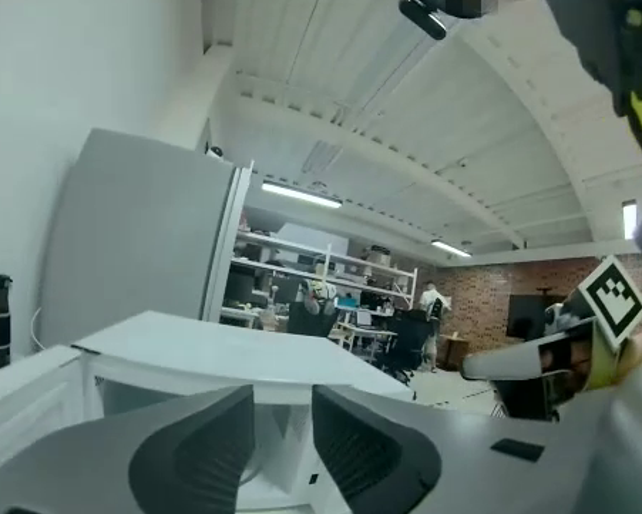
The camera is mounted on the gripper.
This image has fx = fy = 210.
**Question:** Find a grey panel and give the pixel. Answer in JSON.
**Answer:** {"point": [138, 239]}

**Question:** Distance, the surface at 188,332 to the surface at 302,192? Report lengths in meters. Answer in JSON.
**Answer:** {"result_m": 2.74}

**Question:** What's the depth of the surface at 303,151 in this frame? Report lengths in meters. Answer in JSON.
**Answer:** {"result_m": 2.66}

